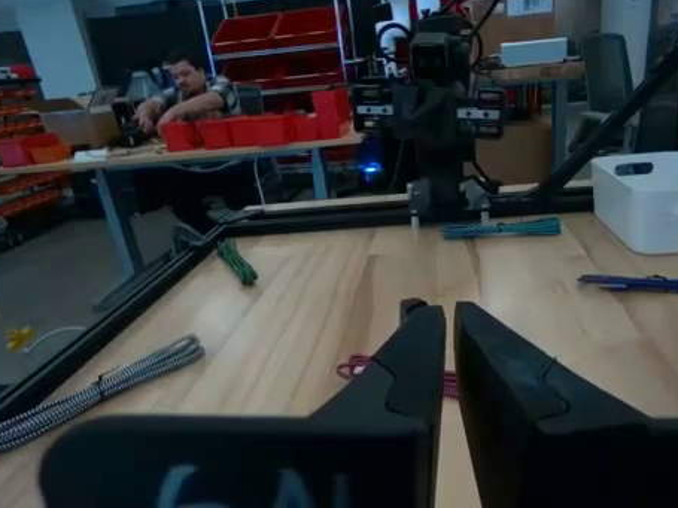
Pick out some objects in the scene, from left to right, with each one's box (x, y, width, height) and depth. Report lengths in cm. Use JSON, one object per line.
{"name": "cardboard box", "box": [34, 89, 85, 60], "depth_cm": 259.2}
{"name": "red plastic bin", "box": [159, 121, 41, 31], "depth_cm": 236.5}
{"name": "red plastic bin", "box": [197, 119, 35, 31], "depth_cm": 231.2}
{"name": "red plastic bin", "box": [212, 13, 68, 41], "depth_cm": 374.8}
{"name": "green cable bundle", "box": [216, 238, 42, 48], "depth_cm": 70.7}
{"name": "red plastic bin", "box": [222, 58, 63, 31], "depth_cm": 375.5}
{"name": "red plastic bin", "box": [229, 115, 63, 31], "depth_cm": 224.7}
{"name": "red plastic bin", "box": [273, 7, 74, 41], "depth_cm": 368.2}
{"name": "red plastic bin", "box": [289, 113, 31, 29], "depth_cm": 224.0}
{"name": "teal cable bundle", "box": [443, 218, 117, 22], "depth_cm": 66.9}
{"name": "cardboard box", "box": [475, 118, 78, 67], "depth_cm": 257.6}
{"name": "white box", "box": [501, 37, 67, 30], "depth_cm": 223.3}
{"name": "office chair", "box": [569, 34, 64, 116], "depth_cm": 280.6}

